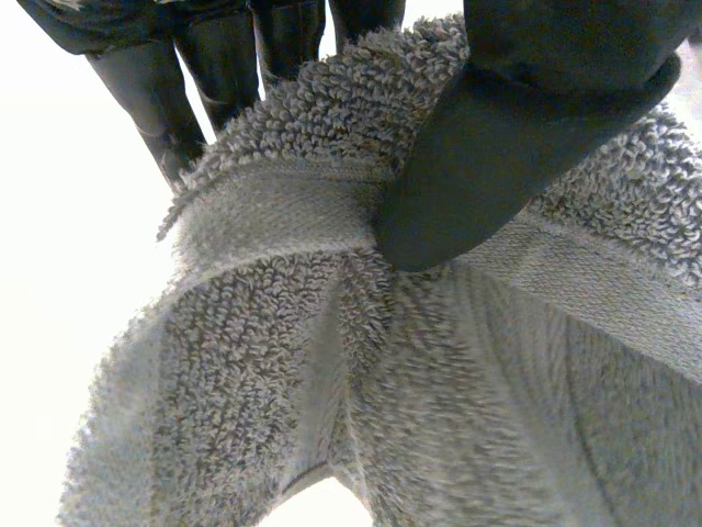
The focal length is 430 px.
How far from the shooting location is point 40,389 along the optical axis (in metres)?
0.515

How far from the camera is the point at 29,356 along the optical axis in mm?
520

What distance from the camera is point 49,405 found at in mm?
515

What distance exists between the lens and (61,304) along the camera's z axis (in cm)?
54.3

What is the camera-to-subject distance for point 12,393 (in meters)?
0.507

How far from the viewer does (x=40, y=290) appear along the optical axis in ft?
1.772

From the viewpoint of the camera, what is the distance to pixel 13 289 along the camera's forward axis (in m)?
0.533
